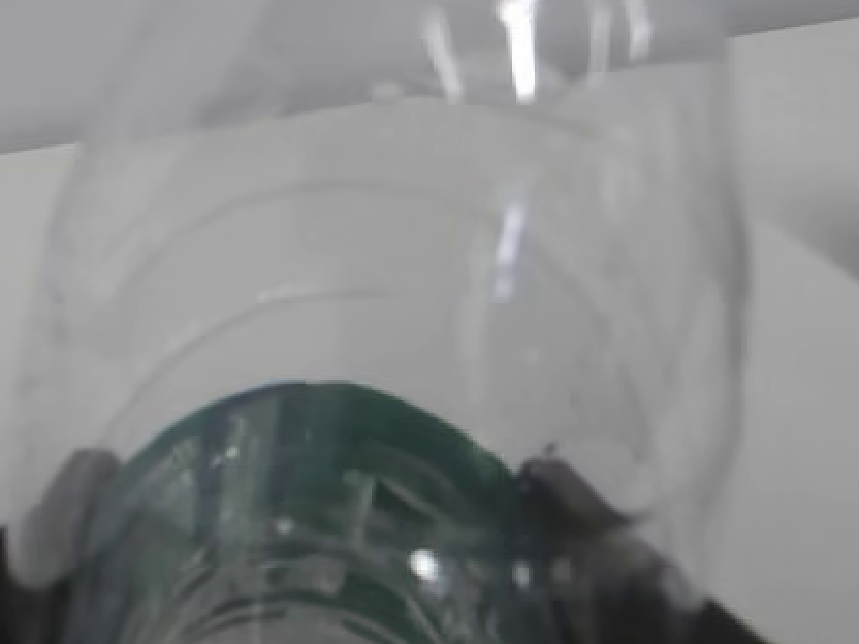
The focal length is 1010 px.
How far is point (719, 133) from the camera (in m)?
0.401
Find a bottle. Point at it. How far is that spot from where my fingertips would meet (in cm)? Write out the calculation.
Where the fingertips would meet: pixel (324, 503), depth ≈ 12.0 cm
Bottle: pixel (391, 250), depth ≈ 30.2 cm
Forward = object depth - fingertip depth = 30.2 - 12.0 = 18.2 cm
Right of the fingertips ≈ 2.3 cm
Down from the fingertips ≈ -2.7 cm
Straight-line distance = √(forward² + right² + down²) = √(18.2² + 2.3² + (-2.7)²) = 18.5 cm
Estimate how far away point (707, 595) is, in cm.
20.5
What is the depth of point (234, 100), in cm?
36.8
